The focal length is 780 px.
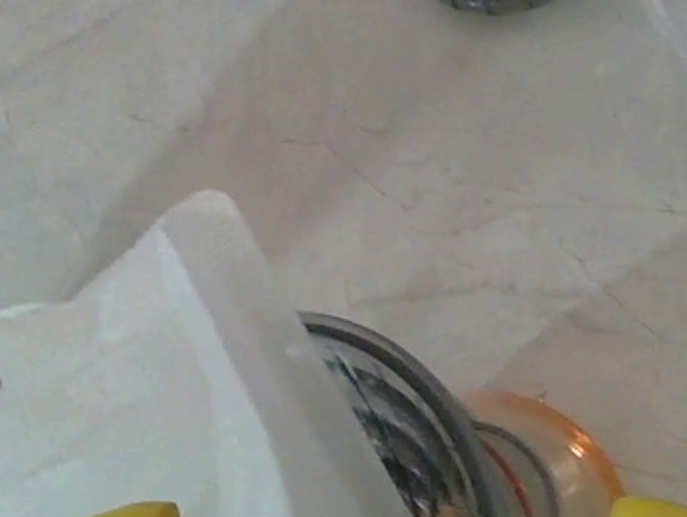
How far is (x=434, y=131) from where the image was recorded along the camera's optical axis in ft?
1.170

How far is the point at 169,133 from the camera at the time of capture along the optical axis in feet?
1.437

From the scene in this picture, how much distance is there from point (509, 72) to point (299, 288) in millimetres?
138

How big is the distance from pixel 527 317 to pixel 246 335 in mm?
189

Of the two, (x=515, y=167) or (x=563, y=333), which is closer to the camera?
(x=563, y=333)

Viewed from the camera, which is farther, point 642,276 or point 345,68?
point 345,68

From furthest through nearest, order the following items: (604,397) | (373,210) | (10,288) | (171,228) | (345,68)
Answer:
(10,288) → (345,68) → (373,210) → (604,397) → (171,228)

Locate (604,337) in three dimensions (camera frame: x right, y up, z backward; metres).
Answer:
(0.101, -0.031, -0.296)

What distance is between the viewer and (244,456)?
146mm

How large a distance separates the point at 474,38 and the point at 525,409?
172 millimetres

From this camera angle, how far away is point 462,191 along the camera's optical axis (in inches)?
13.45

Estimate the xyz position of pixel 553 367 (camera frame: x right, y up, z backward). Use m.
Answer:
(0.083, -0.043, -0.302)

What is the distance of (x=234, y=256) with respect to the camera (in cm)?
15.4

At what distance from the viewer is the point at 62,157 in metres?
0.476

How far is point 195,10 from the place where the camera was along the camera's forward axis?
455mm

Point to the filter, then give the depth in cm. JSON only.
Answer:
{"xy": [151, 422], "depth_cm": 15.1}

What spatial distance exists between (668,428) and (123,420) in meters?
0.205

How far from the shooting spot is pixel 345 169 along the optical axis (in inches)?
14.77
